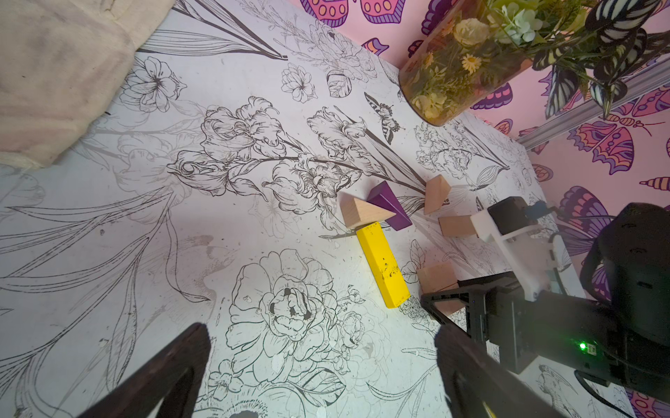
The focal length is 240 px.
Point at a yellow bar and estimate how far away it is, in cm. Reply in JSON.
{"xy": [373, 241], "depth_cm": 27.8}
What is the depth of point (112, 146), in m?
0.196
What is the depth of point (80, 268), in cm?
16.0
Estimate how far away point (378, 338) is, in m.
0.252
